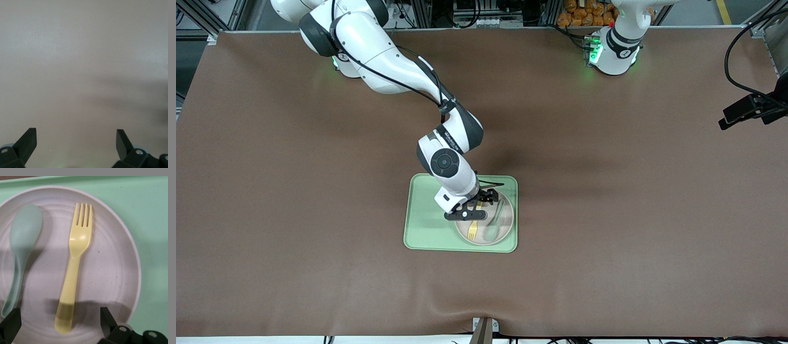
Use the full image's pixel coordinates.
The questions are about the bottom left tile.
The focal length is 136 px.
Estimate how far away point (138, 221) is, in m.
0.154
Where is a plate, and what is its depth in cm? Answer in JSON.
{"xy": [114, 281], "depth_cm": 15.9}
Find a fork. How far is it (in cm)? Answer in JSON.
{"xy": [74, 267], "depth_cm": 15.8}
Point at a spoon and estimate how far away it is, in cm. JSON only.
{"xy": [21, 253], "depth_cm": 15.6}
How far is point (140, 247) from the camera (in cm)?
15.7
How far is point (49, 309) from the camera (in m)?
0.178
